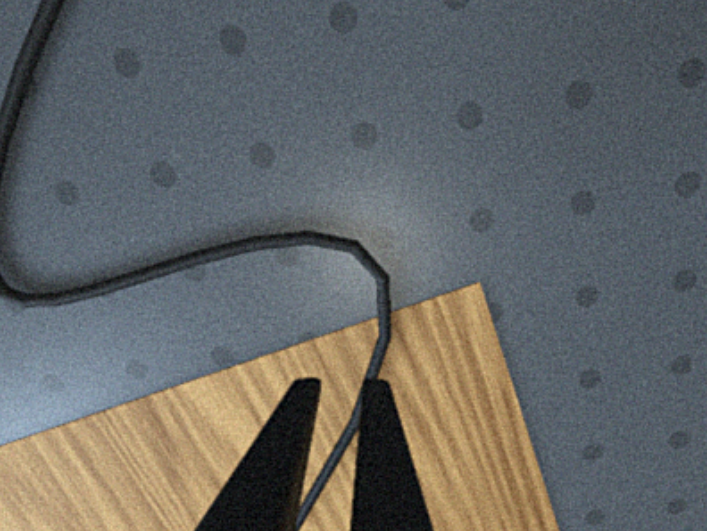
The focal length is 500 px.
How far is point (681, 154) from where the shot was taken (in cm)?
16.8

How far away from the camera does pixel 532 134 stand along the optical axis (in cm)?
17.0

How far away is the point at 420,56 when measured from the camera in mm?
166

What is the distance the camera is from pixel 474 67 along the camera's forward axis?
16.5 cm

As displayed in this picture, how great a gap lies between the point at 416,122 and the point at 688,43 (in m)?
0.090

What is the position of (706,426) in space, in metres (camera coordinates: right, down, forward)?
(0.149, 0.068, 0.197)

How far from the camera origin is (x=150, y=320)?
0.199 meters

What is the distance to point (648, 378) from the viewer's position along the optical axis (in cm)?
19.3

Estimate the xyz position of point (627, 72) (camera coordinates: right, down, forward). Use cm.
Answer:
(9.0, -6.3, 16.3)

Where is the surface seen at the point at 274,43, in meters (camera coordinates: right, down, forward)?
(-0.025, -0.071, 0.168)

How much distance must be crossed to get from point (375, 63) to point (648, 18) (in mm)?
87

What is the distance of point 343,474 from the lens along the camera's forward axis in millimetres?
213

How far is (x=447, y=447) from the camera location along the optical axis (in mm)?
206

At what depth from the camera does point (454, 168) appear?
0.175m
